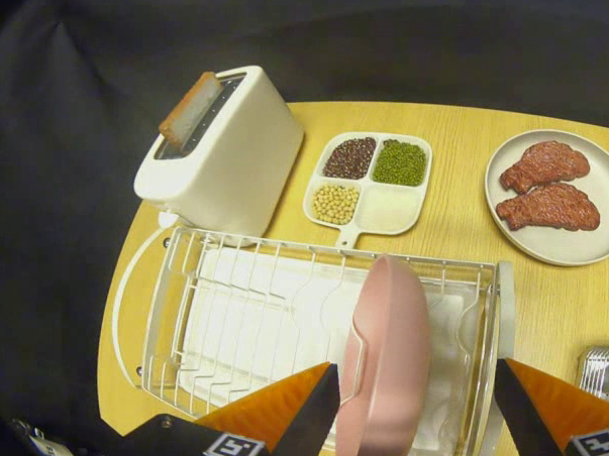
In this image, the depth of the white toaster seen at (222, 152) is roughly 13.8 inches.
The distance between the lens and pixel (529, 178) is 12.9 inches.
The camera sees pixel (328, 208) at a depth of 16.6 inches.
The distance between the lens and pixel (517, 200) is 12.8 inches.
The depth of pixel (404, 117) is 18.6 inches.
